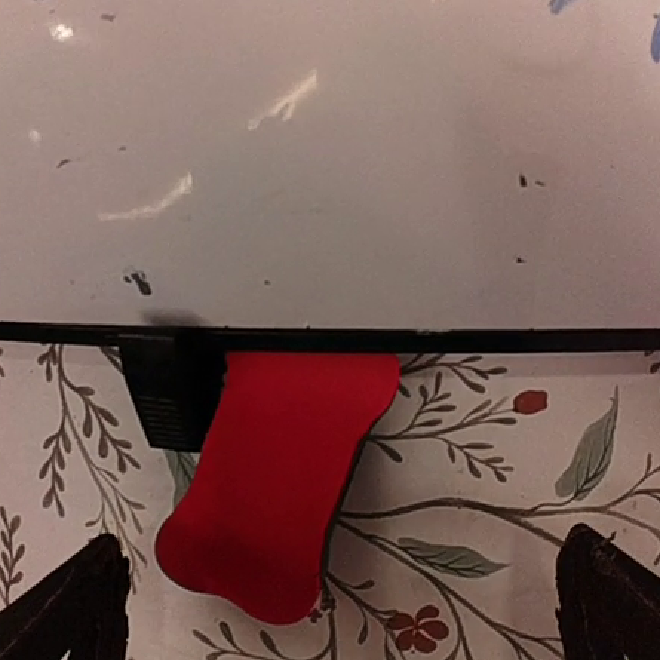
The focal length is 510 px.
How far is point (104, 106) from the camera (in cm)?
7.6
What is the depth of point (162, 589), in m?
0.116
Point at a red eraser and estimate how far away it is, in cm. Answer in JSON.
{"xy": [276, 479], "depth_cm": 10.0}
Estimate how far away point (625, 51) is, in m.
0.065
